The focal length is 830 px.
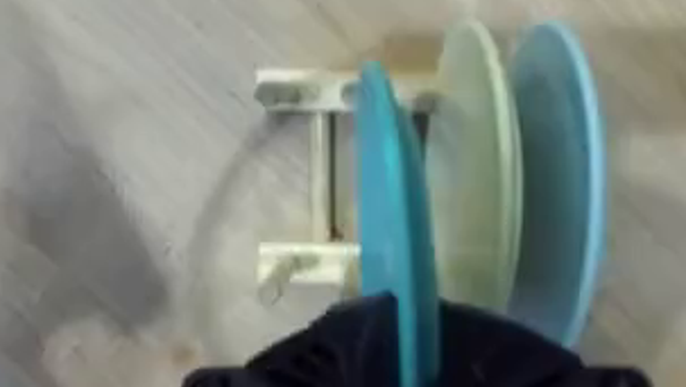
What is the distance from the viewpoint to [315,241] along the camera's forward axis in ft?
1.122

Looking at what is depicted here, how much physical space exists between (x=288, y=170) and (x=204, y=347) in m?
0.084

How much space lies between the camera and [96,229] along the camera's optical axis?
35.1 cm

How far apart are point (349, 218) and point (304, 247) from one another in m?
0.022

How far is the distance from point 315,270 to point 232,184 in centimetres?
5.0

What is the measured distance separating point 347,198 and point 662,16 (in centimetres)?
14.4

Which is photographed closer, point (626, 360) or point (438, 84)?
point (438, 84)

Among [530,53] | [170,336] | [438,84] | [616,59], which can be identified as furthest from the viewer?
[170,336]

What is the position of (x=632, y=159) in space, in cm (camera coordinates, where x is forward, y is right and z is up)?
(33.2, 11.8, 1.4)

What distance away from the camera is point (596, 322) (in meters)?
0.340

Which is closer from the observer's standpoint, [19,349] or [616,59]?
[616,59]

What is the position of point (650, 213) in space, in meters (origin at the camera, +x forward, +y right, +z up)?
(0.334, 0.127, -0.008)

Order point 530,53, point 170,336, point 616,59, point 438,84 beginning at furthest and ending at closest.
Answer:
point 170,336
point 616,59
point 438,84
point 530,53

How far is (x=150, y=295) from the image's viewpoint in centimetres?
35.2

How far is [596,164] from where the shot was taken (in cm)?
21.9

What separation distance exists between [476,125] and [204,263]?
14.7cm

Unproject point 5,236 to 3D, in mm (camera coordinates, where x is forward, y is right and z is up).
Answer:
(354, -138, -18)

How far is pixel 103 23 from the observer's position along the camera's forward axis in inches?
13.42

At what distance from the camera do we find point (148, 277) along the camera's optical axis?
0.352m

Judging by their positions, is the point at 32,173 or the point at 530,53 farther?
the point at 32,173

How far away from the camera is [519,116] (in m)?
0.264

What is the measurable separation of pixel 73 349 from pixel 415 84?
182 mm

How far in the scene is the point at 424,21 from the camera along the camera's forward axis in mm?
332
